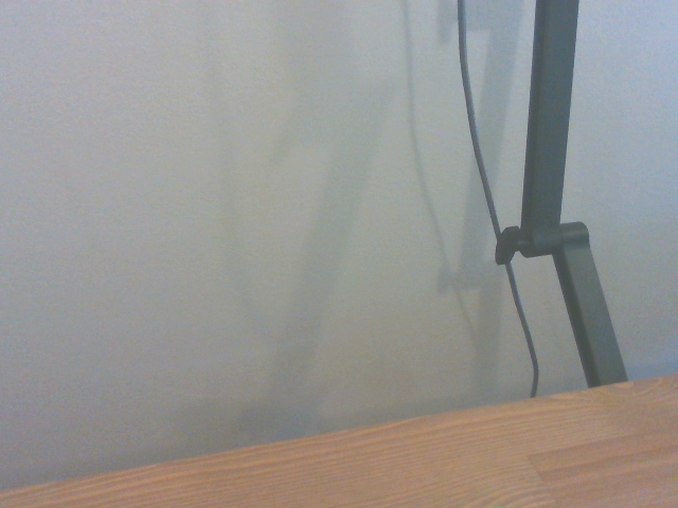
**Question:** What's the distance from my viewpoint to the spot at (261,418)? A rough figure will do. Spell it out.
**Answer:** seventy-six centimetres

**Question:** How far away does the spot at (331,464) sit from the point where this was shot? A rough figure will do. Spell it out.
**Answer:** thirty-six centimetres

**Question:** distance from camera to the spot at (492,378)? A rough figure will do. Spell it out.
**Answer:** eighty-three centimetres

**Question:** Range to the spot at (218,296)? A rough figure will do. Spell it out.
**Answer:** sixty-five centimetres

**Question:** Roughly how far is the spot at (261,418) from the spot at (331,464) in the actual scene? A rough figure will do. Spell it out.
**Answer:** forty-one centimetres

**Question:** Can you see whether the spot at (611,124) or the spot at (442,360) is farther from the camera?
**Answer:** the spot at (442,360)

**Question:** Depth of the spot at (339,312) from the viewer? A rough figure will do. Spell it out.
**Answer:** seventy-one centimetres

